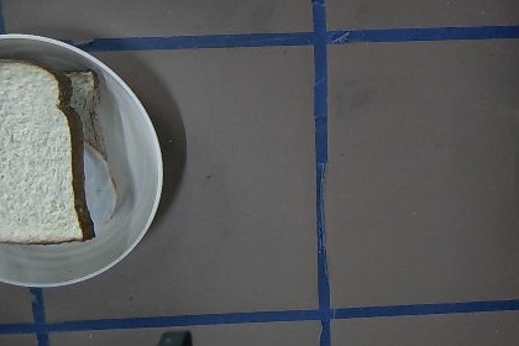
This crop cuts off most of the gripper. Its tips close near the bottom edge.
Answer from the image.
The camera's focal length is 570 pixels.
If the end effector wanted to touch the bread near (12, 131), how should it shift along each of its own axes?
About 239 mm left, 31 mm up and 266 mm forward.
